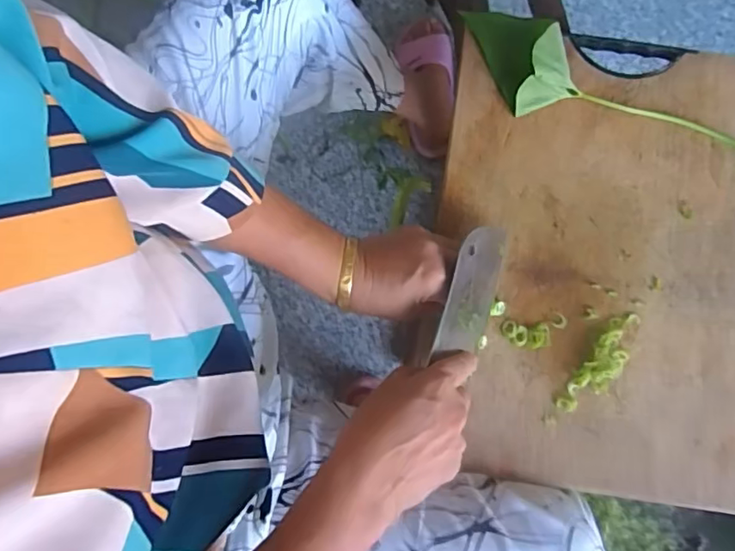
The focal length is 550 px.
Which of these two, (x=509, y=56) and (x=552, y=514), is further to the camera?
(x=509, y=56)

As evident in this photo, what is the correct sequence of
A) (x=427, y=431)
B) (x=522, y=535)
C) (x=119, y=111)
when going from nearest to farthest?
1. (x=119, y=111)
2. (x=427, y=431)
3. (x=522, y=535)

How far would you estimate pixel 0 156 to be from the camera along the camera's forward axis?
0.683 feet

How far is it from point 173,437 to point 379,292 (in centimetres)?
16.8

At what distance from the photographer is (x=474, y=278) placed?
0.418 metres

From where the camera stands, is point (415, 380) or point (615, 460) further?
point (615, 460)

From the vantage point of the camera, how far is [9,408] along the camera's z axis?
202 millimetres

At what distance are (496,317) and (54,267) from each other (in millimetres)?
339

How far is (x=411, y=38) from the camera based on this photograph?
2.896 ft

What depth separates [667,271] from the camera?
0.459 meters

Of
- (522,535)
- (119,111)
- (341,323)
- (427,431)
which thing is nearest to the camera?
(119,111)

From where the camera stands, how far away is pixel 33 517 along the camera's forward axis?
0.196 meters

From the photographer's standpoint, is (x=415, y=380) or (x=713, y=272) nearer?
(x=415, y=380)

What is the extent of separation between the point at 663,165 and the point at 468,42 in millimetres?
209

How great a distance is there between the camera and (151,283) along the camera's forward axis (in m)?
0.301

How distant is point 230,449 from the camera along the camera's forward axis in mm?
344

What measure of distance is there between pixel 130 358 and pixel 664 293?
0.413 m

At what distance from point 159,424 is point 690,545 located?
78.4 cm

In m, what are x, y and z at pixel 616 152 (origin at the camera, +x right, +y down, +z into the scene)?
(0.225, -0.111, 0.477)

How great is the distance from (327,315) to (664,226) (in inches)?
20.25

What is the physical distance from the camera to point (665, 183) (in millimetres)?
471

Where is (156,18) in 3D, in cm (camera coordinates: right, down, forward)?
(-19.0, -23.4, 50.2)

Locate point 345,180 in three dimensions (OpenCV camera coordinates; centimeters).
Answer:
(-3.4, -15.5, 89.0)
